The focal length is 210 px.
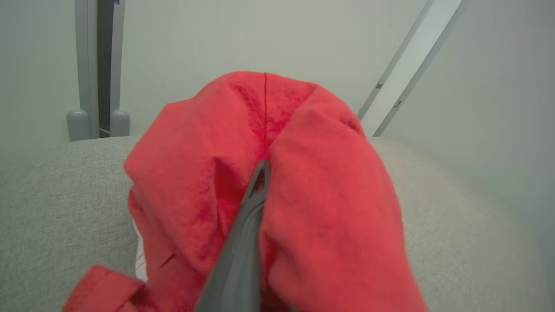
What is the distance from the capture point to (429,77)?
821 millimetres

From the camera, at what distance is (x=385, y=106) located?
1.10 m

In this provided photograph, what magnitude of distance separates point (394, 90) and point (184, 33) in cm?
99.2

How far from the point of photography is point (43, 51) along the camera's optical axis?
350mm

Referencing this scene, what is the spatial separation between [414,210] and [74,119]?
692mm

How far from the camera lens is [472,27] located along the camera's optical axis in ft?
2.35

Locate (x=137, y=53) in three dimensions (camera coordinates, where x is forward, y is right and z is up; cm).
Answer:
(44.1, -29.4, 21.7)

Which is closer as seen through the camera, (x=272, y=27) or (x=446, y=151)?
(x=272, y=27)

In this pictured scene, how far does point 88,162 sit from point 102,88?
12.48 inches

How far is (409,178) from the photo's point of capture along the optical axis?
0.45m

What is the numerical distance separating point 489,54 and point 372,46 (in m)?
0.40

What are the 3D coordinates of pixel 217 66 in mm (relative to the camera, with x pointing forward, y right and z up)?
(560, -153, 236)

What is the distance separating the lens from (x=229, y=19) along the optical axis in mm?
504

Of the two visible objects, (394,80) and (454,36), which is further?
(394,80)

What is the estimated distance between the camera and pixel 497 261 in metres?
0.32

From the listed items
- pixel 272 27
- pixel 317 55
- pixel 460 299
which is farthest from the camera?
pixel 317 55

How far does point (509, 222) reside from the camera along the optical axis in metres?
0.46

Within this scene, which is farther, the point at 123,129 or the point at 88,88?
the point at 123,129

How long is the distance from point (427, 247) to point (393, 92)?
0.98 metres

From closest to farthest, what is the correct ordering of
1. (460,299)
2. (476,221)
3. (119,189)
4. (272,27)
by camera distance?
(119,189)
(460,299)
(476,221)
(272,27)

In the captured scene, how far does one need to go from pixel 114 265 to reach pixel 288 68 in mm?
685

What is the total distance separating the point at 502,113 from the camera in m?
0.63

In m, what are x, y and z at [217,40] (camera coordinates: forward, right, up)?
(0.521, -0.143, 0.283)
